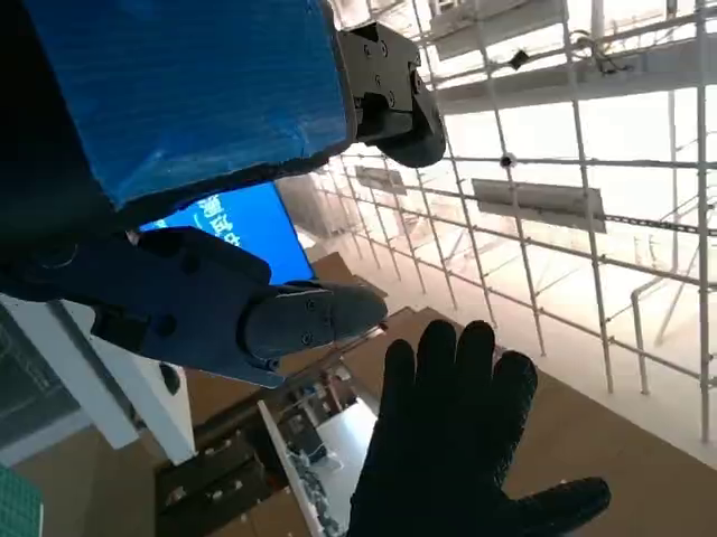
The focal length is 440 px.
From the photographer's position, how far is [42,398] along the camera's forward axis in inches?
43.96

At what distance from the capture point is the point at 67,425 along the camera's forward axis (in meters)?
1.136

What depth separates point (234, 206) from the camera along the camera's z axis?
3.294 feet

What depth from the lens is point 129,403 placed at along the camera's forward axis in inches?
38.58

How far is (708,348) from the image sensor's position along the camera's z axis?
220.0cm

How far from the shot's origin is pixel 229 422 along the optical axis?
3.083 metres

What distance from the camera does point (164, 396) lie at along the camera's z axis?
101.4 centimetres
